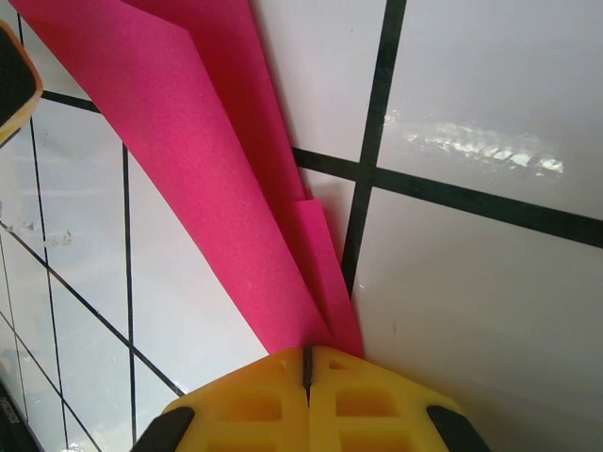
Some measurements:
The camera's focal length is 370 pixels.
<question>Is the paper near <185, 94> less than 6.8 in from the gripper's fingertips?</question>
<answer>yes</answer>
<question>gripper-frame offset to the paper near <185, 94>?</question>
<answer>left by 1.1 in / up by 2.4 in / forward by 0.9 in</answer>
